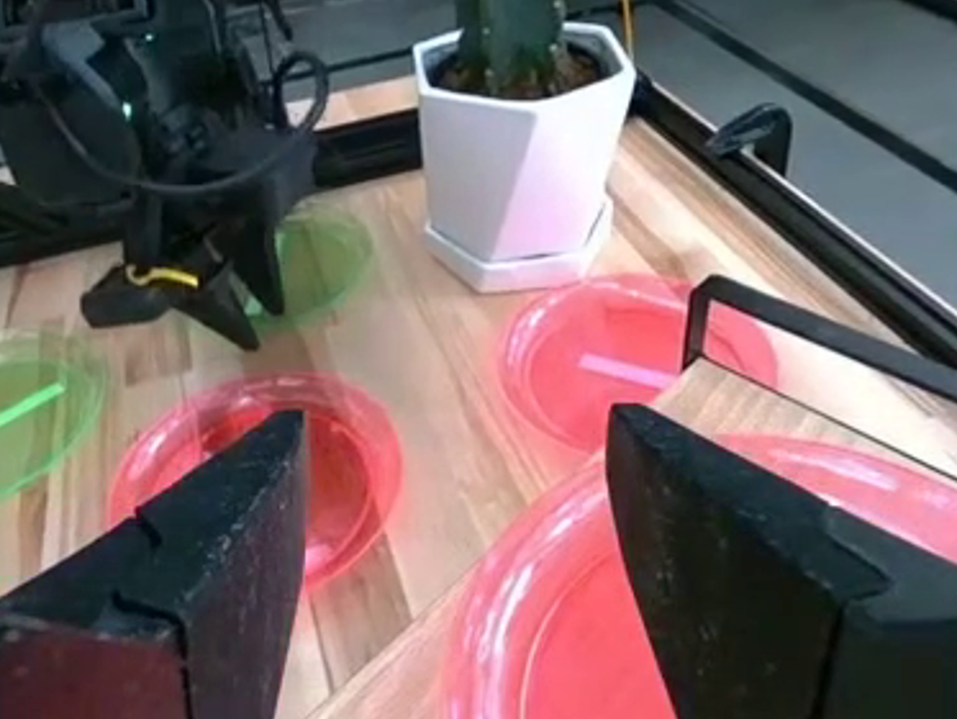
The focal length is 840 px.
closer to gripper tips (the white hexagonal pot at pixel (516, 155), the pink plate at pixel (558, 694)) = The pink plate
